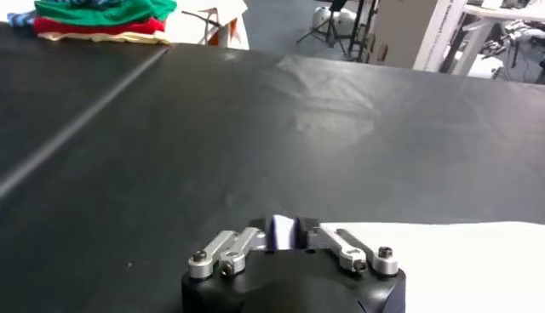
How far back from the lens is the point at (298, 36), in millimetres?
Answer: 3370 mm or so.
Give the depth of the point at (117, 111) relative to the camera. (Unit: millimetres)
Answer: The depth is 348 mm.
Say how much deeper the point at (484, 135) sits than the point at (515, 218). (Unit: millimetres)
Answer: It's 112 mm deeper.
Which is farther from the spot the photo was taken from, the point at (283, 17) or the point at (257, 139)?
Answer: The point at (283, 17).
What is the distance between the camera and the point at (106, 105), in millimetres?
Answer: Depth: 358 mm.
